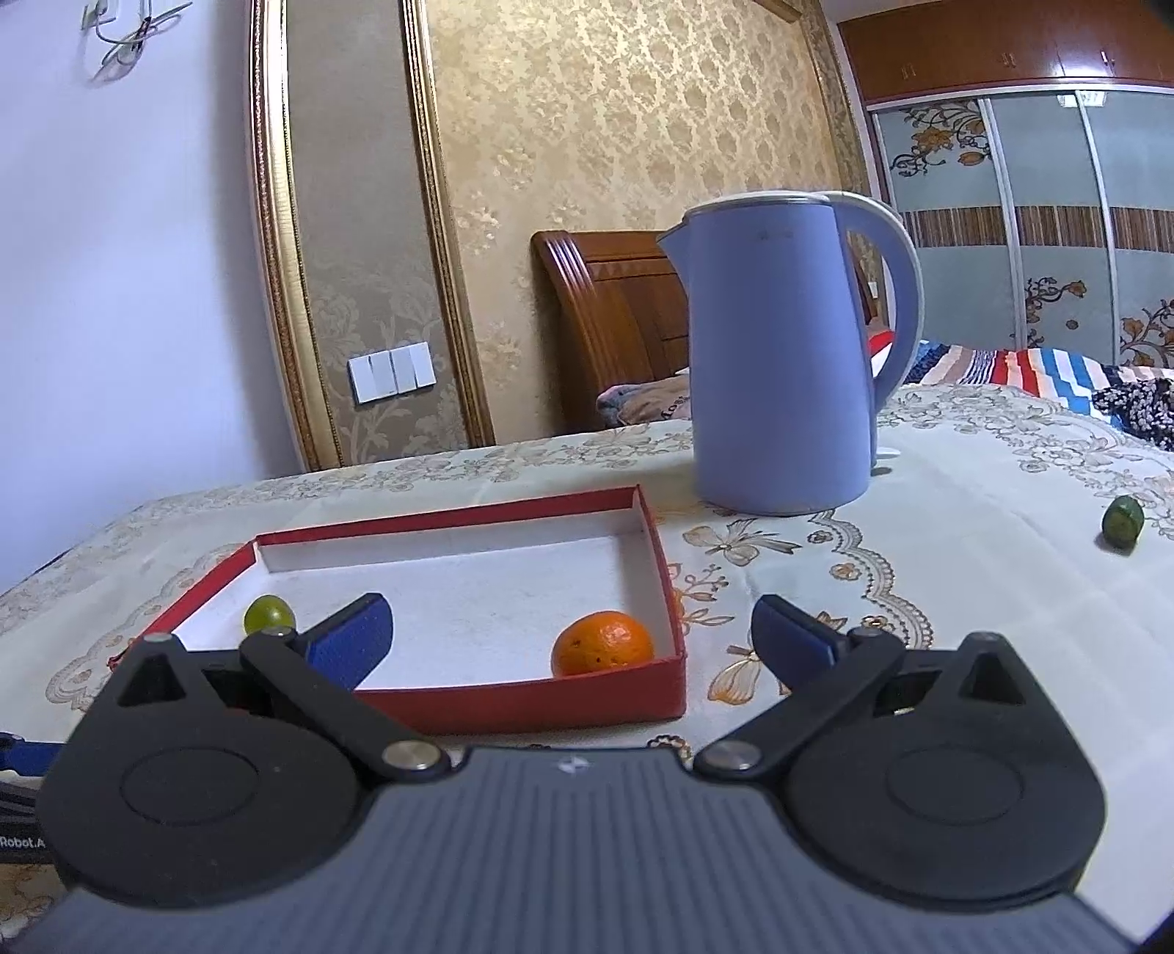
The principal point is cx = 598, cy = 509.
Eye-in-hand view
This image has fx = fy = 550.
Question: Where is the kettle located with respect to the camera? Answer as x, y, z in centimetres, with axes x right, y down, z forward.
Answer: [15.0, -5.3, 36.6]

